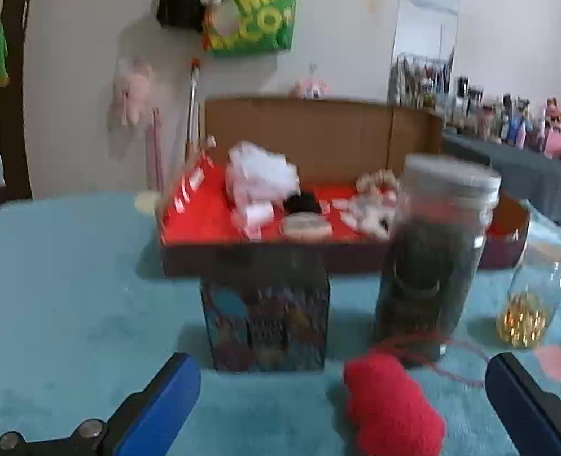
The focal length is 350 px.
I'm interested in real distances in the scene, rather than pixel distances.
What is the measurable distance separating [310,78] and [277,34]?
0.920 feet

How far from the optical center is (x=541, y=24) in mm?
1176

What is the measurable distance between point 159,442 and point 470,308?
0.263m

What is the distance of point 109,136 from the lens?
139.8 centimetres

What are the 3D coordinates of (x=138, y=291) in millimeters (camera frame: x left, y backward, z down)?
(123, -276, 51)

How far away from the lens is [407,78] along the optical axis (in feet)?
4.404

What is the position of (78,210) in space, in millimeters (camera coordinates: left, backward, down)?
(304, -453, -31)

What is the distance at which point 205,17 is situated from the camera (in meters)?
1.077

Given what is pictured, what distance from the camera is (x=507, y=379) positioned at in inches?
3.05

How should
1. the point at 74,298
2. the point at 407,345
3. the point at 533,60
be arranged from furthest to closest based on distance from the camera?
the point at 533,60, the point at 74,298, the point at 407,345

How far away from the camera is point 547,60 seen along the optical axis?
4.116ft

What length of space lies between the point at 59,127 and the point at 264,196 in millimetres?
1489

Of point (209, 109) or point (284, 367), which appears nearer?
point (284, 367)

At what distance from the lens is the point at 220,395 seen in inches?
7.16

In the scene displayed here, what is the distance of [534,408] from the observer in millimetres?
61

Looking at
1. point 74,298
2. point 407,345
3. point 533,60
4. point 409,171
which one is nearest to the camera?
point 409,171

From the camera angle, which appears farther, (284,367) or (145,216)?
(145,216)

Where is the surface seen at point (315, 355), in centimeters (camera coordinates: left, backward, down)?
(-1.9, -19.2, 7.5)

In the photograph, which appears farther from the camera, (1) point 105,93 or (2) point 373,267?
(1) point 105,93

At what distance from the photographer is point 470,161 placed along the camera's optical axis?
0.902m

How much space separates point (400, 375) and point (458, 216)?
8.9 cm

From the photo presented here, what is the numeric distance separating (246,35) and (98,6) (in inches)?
30.31

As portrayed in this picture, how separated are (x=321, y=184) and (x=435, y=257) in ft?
1.220
